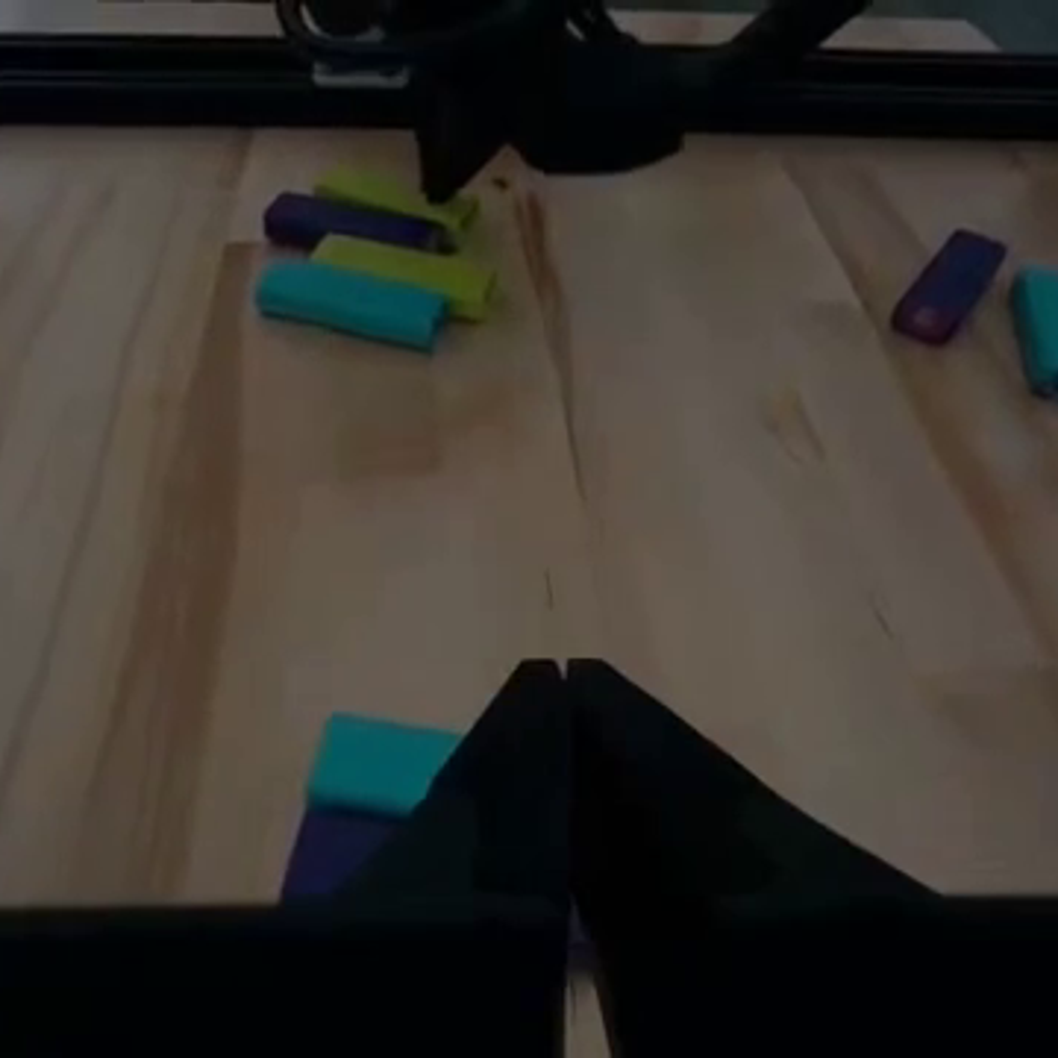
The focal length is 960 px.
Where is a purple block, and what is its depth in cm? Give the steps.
Pixel: (307, 218)
Edge pixels: (265, 215), (451, 246)
Apparent span = sqrt((451 - 265)^2 + (246 - 215)^2) = 189 px
Physical span: about 8.2 cm
Distance = focal length * physical span / apparent span = 960 * 8.2 / 189 = 41.7 cm
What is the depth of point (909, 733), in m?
0.264
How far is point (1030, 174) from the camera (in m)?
0.501
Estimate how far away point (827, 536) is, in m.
0.314
